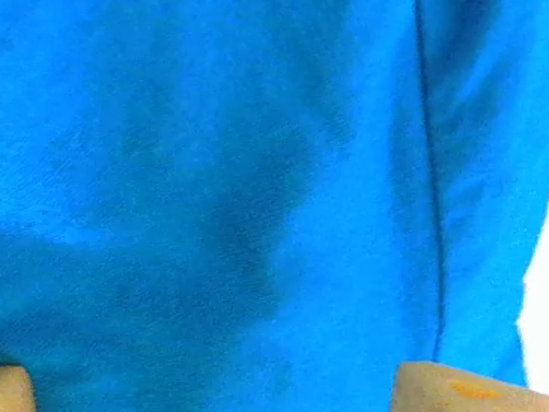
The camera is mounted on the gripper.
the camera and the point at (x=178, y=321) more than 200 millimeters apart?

no

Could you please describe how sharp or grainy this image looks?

Soft and somewhat grainy.

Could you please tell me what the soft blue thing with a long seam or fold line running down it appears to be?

It appears to be a piece of blue fabric, possibly a garment or cloth.

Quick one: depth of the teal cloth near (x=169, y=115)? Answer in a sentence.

Along the camera's viewing axis, the teal cloth near (x=169, y=115) is 92 millimeters out.

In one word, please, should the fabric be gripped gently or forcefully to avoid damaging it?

Gently

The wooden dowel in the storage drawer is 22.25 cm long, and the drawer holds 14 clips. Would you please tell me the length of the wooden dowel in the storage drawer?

The wooden dowel is 22.25 cm long.

